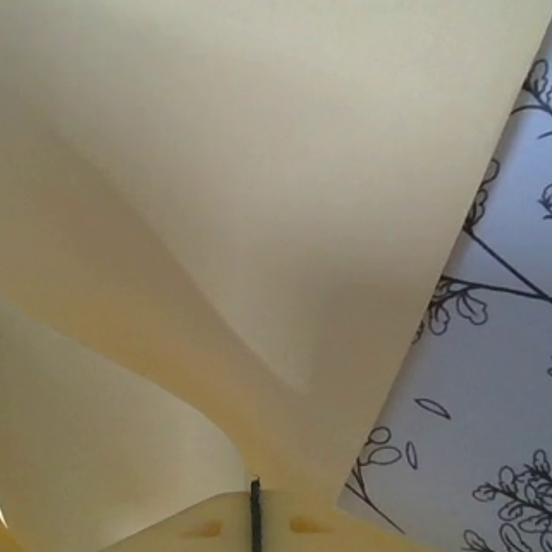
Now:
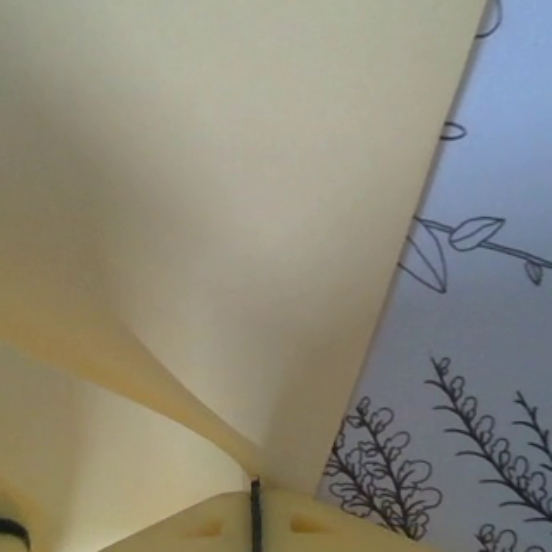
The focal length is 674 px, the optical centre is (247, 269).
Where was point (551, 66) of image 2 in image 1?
out of view
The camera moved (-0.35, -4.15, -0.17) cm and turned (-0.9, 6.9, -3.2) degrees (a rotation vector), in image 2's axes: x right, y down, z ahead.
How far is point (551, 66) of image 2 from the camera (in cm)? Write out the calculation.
Same point in image 1: out of view, so can't triangulate
Depth by eye ≈ 7.3 cm
